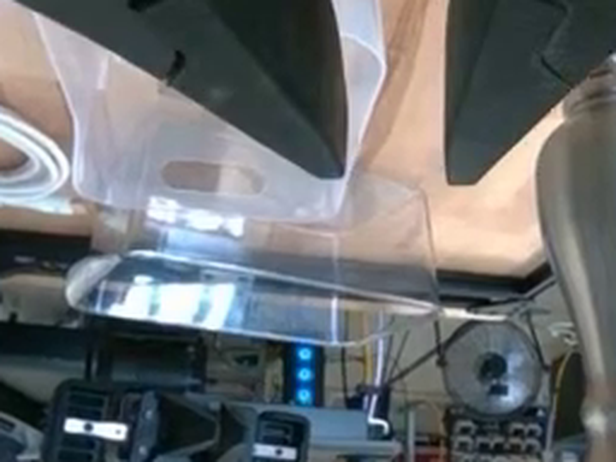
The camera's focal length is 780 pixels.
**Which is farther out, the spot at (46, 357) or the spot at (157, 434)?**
The spot at (46, 357)

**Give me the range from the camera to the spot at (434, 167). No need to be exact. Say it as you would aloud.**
Five hundred two millimetres

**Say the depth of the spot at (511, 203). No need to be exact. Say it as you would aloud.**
Five hundred forty-eight millimetres

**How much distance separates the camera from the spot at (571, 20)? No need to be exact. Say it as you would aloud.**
Sixty-two millimetres

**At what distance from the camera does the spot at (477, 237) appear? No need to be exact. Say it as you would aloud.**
Six hundred seven millimetres

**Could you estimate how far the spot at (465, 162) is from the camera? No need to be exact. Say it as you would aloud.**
Ninety-eight millimetres

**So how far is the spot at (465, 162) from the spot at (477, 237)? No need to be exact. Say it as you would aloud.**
Five hundred twenty-three millimetres

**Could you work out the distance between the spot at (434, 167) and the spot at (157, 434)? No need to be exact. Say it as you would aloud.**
Two hundred fifty-nine millimetres

